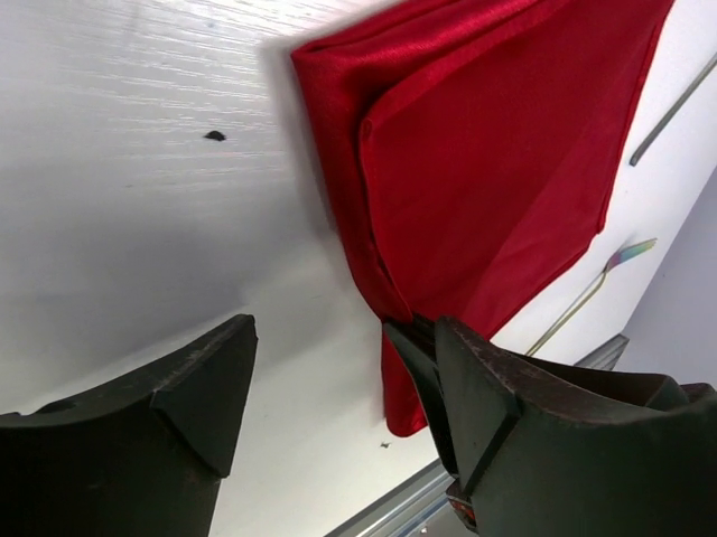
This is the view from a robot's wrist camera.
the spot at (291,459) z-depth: 23.2 cm
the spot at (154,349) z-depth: 14.3 cm
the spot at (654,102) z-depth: 31.7 cm
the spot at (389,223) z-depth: 18.3 cm
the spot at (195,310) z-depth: 14.7 cm
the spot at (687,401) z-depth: 13.1 cm
